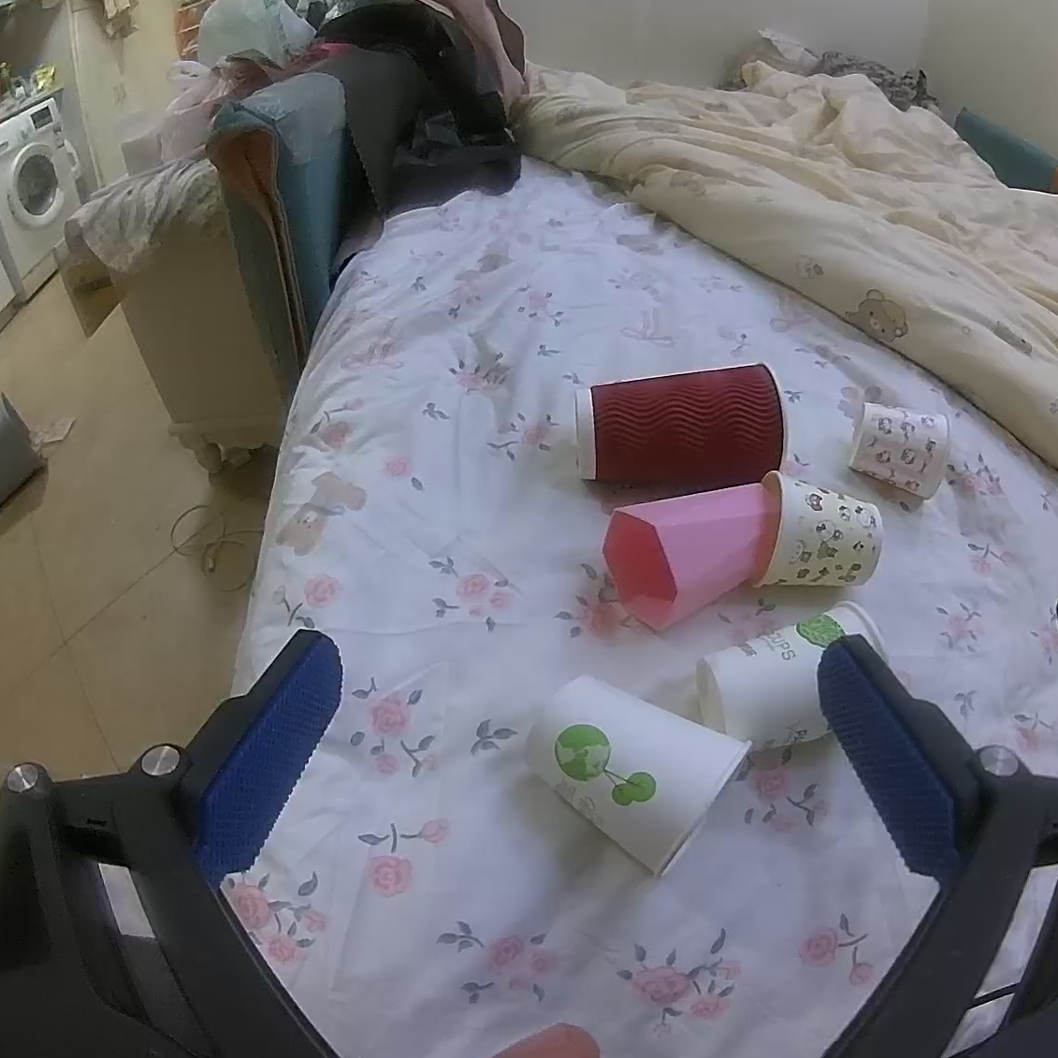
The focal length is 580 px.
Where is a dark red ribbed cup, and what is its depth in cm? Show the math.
Position in the image: (683, 434)
Endpoints: (576, 446), (784, 421)
Apparent size = √((784 − 576)² + (446 − 421)²) = 209 px
Physical size ≈ 12.9 cm
Depth = focal length × physical size / apparent size = 580 × 12.9 / 209 = 35.8 cm
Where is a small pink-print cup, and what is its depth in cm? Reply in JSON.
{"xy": [901, 447], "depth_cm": 37.8}
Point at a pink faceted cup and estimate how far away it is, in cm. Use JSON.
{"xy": [683, 551], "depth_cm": 28.2}
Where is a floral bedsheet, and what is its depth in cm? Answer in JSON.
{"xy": [425, 471], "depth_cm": 36.5}
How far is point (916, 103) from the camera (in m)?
1.163
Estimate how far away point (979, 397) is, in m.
0.457
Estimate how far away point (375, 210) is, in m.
0.555
